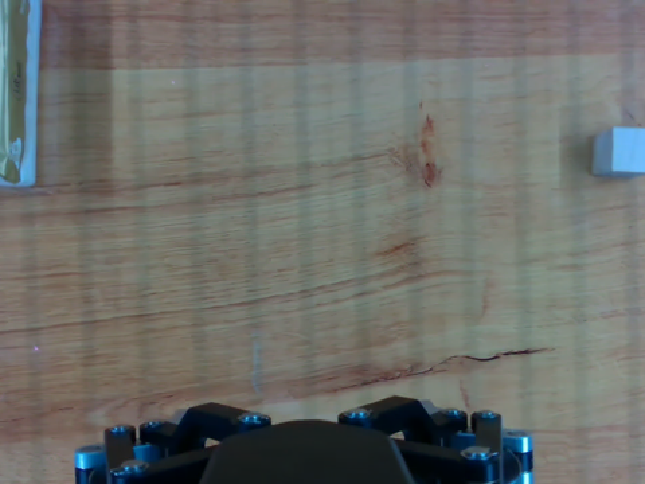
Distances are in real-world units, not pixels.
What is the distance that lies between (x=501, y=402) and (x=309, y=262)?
172 mm

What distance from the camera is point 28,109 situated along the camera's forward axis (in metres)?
0.403

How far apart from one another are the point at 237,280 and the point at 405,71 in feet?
0.630

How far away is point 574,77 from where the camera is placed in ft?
1.457

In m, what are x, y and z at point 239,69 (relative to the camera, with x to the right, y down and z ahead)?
(-0.059, -0.123, 0.434)

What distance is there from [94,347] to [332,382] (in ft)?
0.563

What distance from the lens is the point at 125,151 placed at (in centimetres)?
43.1

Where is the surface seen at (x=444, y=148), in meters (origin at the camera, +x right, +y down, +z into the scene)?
(0.088, -0.067, 0.441)

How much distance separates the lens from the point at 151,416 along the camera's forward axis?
1.409 ft

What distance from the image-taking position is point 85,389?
428 mm

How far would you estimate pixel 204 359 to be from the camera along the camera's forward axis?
1.418 ft

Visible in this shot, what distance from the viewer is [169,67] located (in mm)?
432

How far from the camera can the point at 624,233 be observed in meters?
0.446

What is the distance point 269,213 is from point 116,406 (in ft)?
0.576

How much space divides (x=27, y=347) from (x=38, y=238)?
77 mm

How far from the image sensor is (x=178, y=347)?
16.98 inches

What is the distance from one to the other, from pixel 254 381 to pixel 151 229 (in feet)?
0.432

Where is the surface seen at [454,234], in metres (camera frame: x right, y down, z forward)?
(0.096, -0.005, 0.441)
